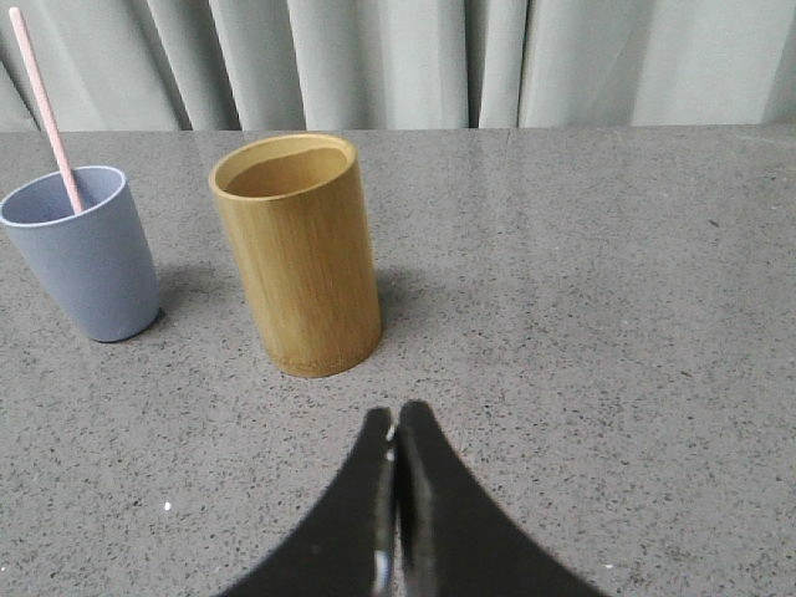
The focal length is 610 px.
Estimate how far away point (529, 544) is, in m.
0.070
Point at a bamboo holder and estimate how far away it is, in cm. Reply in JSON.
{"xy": [271, 224], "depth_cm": 31.4}
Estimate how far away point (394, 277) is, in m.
0.462
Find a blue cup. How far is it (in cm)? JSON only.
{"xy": [90, 255], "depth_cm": 37.9}
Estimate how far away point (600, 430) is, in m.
0.331
